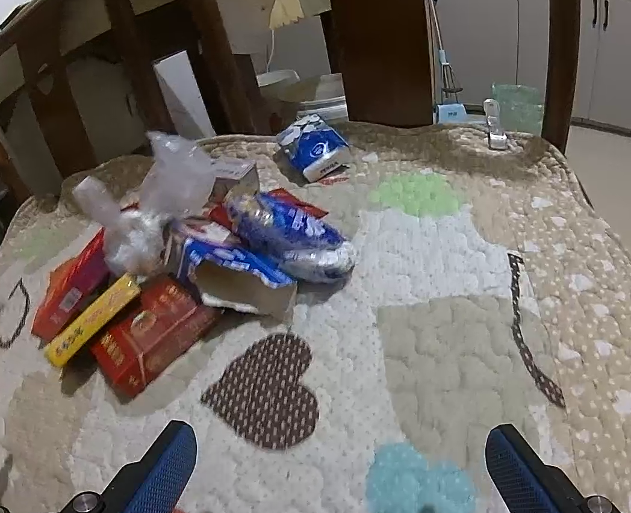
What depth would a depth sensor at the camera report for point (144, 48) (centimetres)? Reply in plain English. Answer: The camera sees point (144, 48) at a depth of 35.1 centimeters.
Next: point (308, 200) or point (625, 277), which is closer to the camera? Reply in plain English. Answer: Between point (308, 200) and point (625, 277), the one that comes first in depth is point (625, 277).
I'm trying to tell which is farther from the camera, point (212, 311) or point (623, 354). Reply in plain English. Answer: Looking at point (212, 311) and point (623, 354), the one further back is point (212, 311).
